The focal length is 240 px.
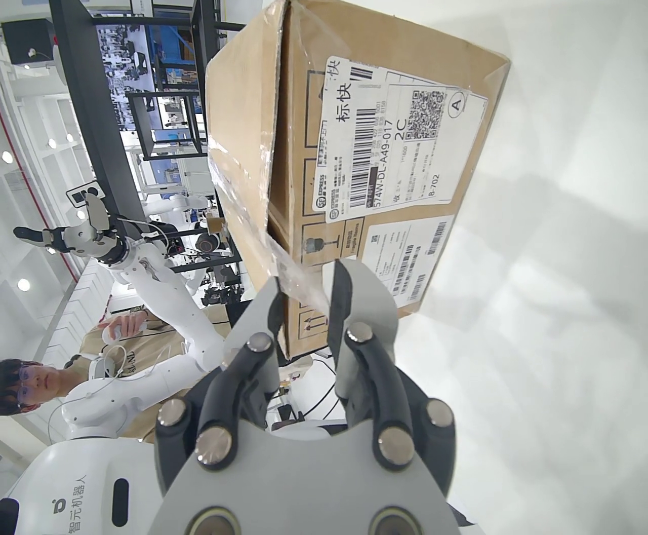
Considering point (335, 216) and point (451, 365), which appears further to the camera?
point (451, 365)

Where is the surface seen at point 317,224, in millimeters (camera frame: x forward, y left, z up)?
(159, 1, 28)

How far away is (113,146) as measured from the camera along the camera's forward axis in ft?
2.274

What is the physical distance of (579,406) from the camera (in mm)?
160

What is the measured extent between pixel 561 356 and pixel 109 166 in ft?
3.128

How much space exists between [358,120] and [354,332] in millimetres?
115

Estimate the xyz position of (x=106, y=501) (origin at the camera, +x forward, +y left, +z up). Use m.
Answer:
(0.324, 0.311, -0.339)

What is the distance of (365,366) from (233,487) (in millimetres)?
43

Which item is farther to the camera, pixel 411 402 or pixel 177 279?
pixel 177 279

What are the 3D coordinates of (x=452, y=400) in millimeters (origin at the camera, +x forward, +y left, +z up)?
(272, -151, -149)

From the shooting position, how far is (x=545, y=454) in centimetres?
18.6

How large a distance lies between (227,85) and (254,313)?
0.217 metres

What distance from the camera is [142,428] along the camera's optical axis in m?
0.739

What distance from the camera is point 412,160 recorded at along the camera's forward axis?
0.162 m

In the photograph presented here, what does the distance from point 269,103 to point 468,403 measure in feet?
1.049

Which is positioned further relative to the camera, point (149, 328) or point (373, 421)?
point (149, 328)

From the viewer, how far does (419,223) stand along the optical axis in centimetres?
20.1

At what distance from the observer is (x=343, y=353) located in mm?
81

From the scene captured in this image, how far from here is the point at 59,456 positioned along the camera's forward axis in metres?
0.358

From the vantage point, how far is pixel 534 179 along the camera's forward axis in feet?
0.521

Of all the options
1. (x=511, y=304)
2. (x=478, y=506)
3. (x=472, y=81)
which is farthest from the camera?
(x=478, y=506)

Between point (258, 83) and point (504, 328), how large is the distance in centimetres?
25.8

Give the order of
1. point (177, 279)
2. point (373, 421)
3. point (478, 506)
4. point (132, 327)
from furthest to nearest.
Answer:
point (132, 327) > point (177, 279) > point (478, 506) > point (373, 421)
